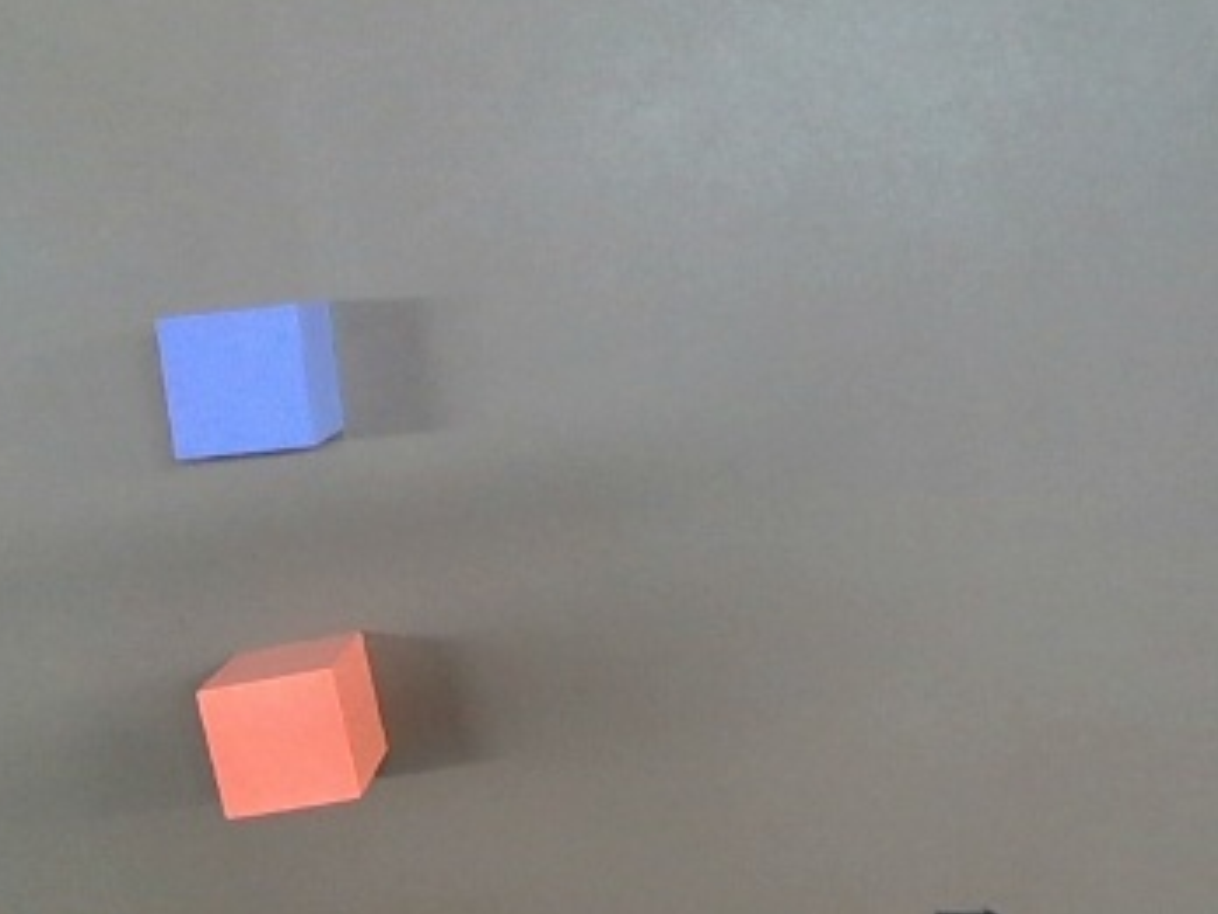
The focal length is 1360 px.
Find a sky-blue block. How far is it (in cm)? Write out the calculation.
Location: (253, 386)
Edge pixels: (243, 312), (259, 451)
Size in the image = sqrt((259 - 243)^2 + (451 - 312)^2) = 140 px
Real size: about 5.9 cm
Depth = focal length * real size / size in the image = 1360 * 5.9 / 140 = 57.3 cm
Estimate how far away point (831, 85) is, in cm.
60.5
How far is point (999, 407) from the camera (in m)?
0.624
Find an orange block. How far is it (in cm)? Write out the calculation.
Location: (292, 719)
Edge pixels: (209, 743), (378, 711)
Size in the image = sqrt((378 - 209)^2 + (743 - 711)^2) = 172 px
Real size: about 7.5 cm
Depth = focal length * real size / size in the image = 1360 * 7.5 / 172 = 59.3 cm
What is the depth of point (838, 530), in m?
0.635
